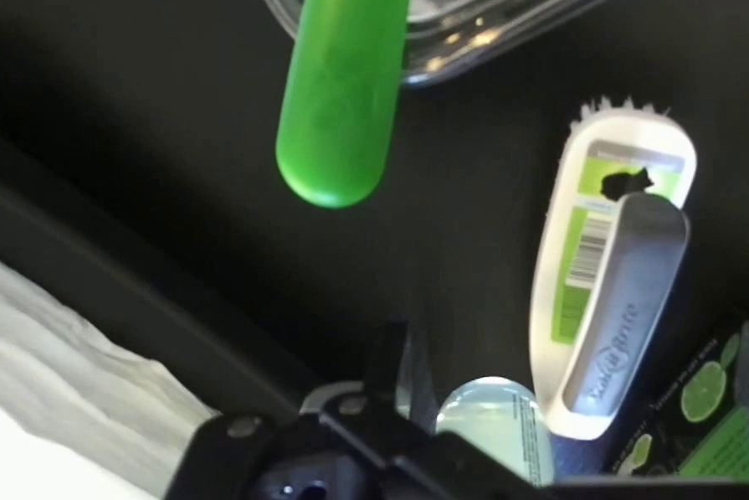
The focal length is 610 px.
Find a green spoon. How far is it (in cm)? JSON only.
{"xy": [337, 110], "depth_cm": 11.9}
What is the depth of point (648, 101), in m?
0.200
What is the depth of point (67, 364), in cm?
19.2
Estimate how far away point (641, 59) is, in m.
0.193
